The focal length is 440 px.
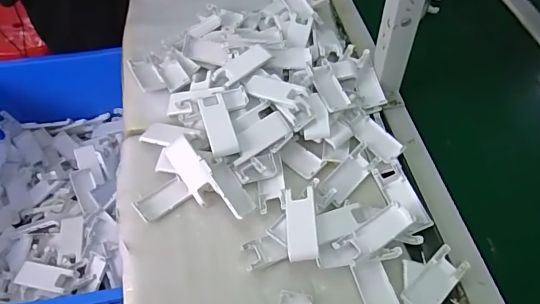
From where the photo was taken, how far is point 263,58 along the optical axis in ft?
2.32

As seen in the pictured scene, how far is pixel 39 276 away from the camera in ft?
2.31

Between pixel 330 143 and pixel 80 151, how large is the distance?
0.50 metres

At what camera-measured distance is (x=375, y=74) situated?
2.352ft

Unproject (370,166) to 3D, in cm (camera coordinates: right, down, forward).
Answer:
(14.4, 2.1, 63.6)

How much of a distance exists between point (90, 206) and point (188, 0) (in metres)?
0.44

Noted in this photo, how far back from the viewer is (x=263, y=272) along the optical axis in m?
0.55

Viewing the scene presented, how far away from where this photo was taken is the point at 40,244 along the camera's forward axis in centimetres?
74.4

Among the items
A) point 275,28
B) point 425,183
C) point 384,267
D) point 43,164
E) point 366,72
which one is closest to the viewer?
point 384,267

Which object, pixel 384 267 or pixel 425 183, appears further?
pixel 425 183

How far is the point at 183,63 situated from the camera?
0.76 m

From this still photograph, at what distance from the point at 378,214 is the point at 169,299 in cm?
28.4

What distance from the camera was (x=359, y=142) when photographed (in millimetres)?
657

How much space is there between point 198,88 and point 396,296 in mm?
420

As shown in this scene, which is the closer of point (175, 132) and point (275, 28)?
point (175, 132)

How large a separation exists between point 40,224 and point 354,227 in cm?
56.7

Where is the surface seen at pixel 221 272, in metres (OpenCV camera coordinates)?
(-0.061, 0.150, 0.554)

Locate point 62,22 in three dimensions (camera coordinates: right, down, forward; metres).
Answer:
(-0.435, -0.271, 0.931)

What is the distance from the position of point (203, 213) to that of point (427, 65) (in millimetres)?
625

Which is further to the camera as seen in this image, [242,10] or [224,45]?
[242,10]

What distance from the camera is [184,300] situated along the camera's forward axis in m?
0.54

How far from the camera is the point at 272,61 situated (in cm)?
73.2

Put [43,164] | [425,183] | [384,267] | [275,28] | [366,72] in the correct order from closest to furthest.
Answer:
[384,267] → [425,183] → [366,72] → [275,28] → [43,164]
